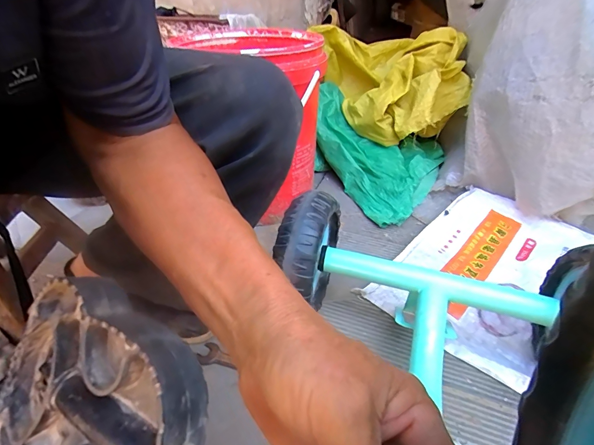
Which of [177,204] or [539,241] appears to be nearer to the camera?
[177,204]

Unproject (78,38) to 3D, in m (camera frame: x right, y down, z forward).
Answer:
(-0.132, -0.111, 0.201)

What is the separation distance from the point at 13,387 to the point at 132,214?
0.15 meters

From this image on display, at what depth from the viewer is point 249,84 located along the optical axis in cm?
30.2

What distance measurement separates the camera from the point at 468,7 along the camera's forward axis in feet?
2.76

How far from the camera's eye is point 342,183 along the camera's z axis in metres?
0.89

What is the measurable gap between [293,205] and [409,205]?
43.3 cm

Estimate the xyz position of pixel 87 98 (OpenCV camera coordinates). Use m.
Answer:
(-0.145, -0.086, 0.231)

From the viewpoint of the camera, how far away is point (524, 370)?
18.56 inches

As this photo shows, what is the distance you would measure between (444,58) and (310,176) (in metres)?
0.50

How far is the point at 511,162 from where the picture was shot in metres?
0.73

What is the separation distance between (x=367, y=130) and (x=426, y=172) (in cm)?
20.2

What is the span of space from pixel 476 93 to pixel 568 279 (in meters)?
0.47

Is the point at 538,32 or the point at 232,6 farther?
the point at 232,6

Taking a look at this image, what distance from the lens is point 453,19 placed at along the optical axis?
2.831 ft

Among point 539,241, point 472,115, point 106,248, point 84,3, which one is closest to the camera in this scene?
point 84,3

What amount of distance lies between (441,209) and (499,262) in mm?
188

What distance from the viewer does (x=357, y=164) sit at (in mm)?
875

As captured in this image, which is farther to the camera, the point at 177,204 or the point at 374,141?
the point at 374,141

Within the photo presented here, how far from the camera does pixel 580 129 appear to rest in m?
0.62

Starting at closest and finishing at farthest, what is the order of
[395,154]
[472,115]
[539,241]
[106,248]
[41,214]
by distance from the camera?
1. [106,248]
2. [41,214]
3. [539,241]
4. [472,115]
5. [395,154]

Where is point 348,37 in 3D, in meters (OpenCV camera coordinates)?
(0.160, -0.571, 1.031)

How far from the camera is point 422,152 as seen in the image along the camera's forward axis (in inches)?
36.50
